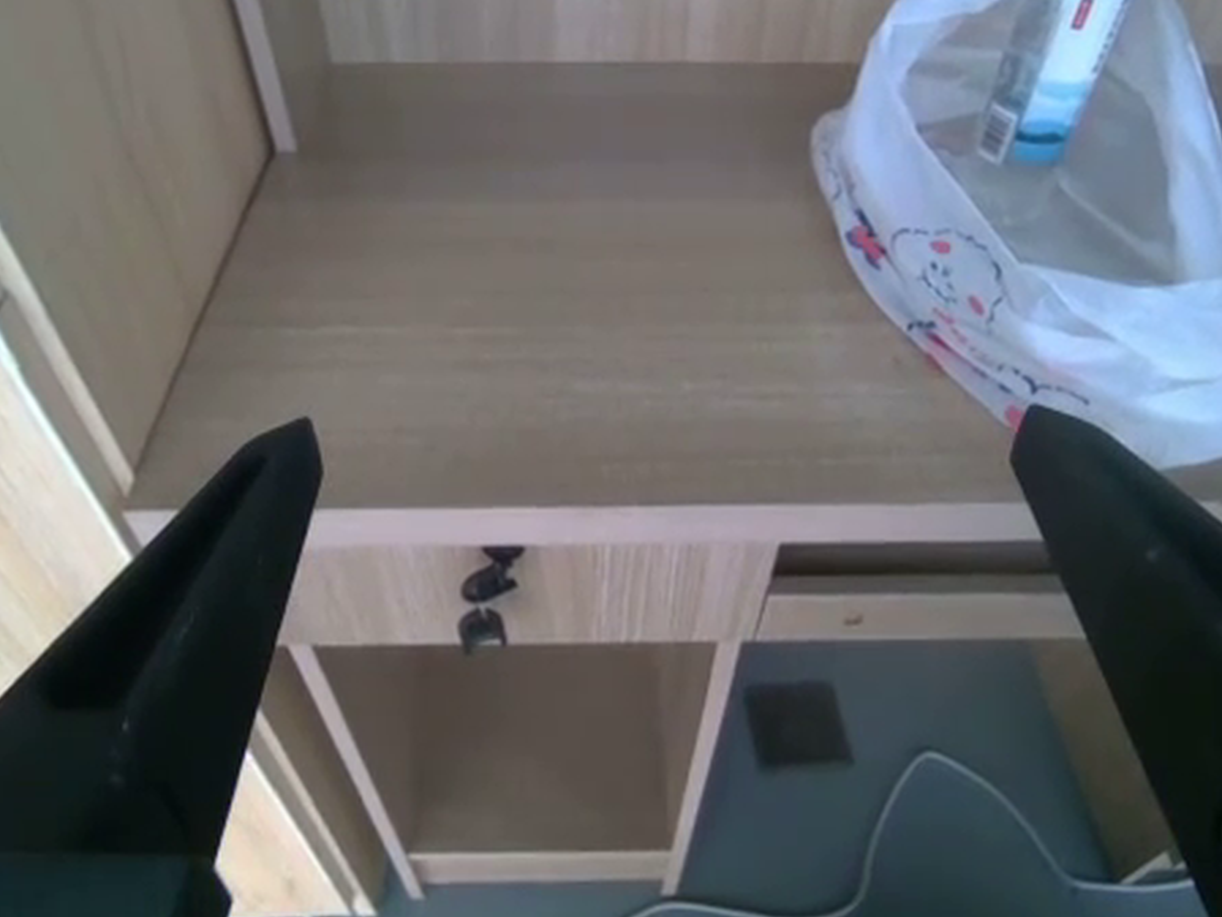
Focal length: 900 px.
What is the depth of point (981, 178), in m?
0.578
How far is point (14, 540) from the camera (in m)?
0.438
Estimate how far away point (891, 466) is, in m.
0.445
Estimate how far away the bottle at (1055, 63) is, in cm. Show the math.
Actual span ≈ 5.1 cm
Edge pixels: (1010, 44), (1093, 80)
Apparent span = √((1093 - 1010)² + (80 - 44)²) = 90 px
Depth = focal length · actual span / apparent span = 900 · 5.1 / 90 = 51.0 cm
